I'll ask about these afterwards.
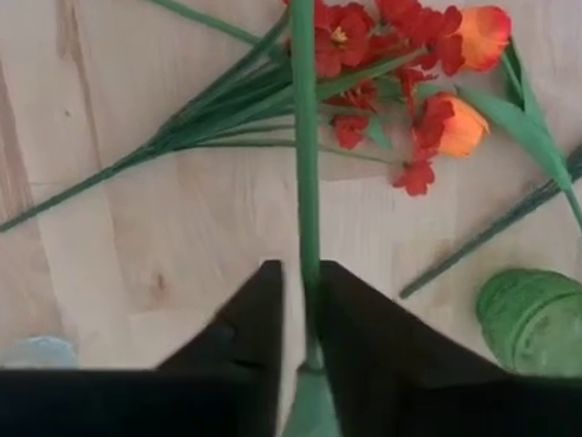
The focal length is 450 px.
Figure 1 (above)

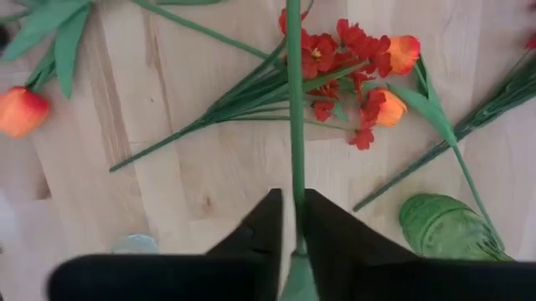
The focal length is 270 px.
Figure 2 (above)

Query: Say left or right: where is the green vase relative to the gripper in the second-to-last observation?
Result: right
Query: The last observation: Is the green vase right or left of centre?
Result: right
